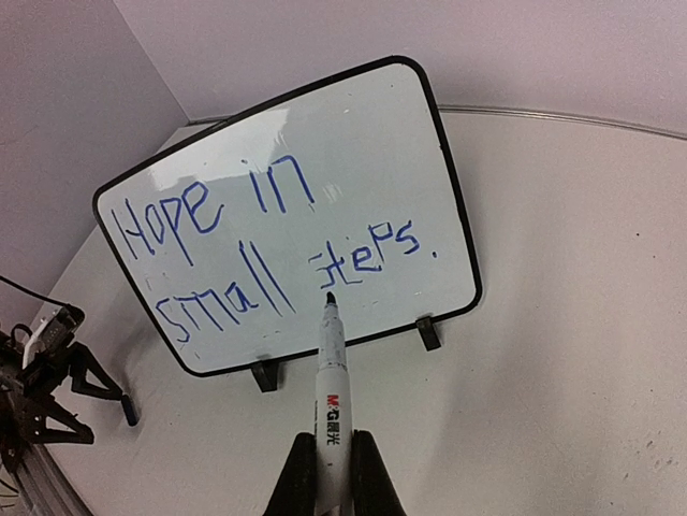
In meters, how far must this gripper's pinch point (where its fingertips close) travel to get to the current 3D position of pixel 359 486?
0.03

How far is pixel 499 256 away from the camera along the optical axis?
0.35 meters

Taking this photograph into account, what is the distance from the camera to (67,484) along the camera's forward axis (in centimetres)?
33.8

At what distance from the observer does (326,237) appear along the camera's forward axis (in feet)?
0.91

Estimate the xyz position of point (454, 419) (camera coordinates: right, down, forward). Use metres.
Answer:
(0.098, 0.132, 0.274)

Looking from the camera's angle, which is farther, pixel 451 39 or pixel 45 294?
pixel 45 294

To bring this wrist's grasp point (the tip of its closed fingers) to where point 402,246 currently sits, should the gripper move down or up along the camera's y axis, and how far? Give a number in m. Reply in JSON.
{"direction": "up", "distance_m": 0.061}

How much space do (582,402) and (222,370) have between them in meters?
0.33

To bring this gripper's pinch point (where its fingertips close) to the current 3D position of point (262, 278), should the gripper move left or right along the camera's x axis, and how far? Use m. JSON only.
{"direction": "left", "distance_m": 0.061}

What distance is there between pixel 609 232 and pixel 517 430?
225 mm

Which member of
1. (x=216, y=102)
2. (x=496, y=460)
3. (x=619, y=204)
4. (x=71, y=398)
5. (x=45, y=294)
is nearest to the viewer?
(x=496, y=460)

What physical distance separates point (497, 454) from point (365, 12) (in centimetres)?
58.3

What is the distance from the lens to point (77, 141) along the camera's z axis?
65.0 cm

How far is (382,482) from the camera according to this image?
2.71 inches

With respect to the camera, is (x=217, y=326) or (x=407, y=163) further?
(x=217, y=326)

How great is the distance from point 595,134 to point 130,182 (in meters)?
0.54

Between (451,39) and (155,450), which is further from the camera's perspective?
(451,39)

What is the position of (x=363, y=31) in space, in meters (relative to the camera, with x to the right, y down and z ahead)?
(0.044, -0.358, 0.508)

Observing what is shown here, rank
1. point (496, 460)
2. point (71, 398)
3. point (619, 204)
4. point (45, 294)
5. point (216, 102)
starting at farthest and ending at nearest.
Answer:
1. point (216, 102)
2. point (45, 294)
3. point (71, 398)
4. point (619, 204)
5. point (496, 460)

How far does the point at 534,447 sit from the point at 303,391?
0.693ft

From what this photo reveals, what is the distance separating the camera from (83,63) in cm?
60.8

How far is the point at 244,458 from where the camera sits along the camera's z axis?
0.31m

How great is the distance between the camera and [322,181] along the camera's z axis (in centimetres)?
25.9

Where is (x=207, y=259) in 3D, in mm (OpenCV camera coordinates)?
(-107, 0, 298)

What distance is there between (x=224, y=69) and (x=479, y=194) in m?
0.59

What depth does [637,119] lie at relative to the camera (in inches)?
15.62

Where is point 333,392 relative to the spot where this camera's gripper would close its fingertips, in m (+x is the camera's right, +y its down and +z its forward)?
(-0.003, -0.015, 0.003)
